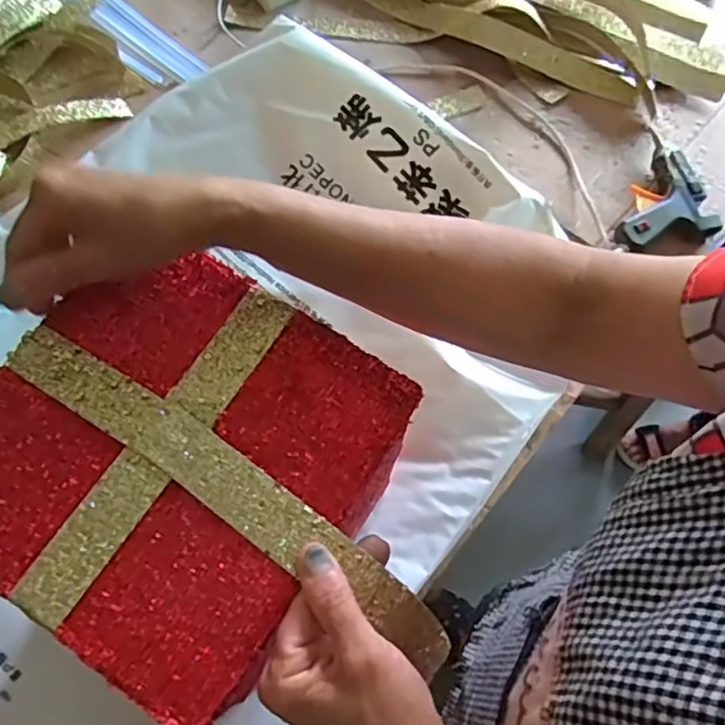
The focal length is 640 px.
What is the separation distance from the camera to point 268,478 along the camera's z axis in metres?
0.333

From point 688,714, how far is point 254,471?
0.215 metres

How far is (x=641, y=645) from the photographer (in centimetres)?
20.9

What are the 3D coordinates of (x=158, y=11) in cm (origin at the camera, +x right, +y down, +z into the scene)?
(-25.9, -44.5, 80.8)

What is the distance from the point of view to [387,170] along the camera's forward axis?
68.0cm

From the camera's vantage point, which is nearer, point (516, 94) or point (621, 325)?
point (621, 325)

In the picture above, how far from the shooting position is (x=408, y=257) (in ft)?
1.109

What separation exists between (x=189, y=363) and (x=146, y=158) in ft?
1.224

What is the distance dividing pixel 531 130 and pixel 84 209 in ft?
1.910

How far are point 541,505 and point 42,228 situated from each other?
46.41 inches

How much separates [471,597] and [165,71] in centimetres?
103.2

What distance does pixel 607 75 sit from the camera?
0.773m

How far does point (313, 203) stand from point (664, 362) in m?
0.194

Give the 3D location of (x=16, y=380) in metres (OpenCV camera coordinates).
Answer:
(-0.190, 0.010, 0.350)

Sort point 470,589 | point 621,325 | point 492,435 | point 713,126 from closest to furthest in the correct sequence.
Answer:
point 621,325
point 492,435
point 713,126
point 470,589

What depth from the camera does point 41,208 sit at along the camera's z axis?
12.67 inches

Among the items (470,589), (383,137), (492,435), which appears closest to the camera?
(492,435)

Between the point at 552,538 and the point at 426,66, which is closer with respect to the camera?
the point at 426,66

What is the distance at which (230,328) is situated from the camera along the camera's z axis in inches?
14.38

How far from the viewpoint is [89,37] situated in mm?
724

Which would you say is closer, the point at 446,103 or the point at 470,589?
the point at 446,103

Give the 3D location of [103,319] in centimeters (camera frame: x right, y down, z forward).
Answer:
(-14.9, -2.4, 36.7)

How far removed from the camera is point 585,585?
0.253 meters
